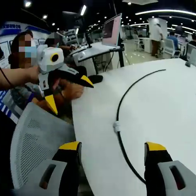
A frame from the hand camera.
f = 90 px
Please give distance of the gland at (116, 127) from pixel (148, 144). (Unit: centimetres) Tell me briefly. Somewhere around 13.6 centimeters.
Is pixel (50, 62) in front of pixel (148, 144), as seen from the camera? no
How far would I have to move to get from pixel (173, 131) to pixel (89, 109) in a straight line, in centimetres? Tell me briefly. 26.5 centimeters
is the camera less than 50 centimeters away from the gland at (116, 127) yes
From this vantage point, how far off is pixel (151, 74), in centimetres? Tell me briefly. Close to 33.0 centimeters.
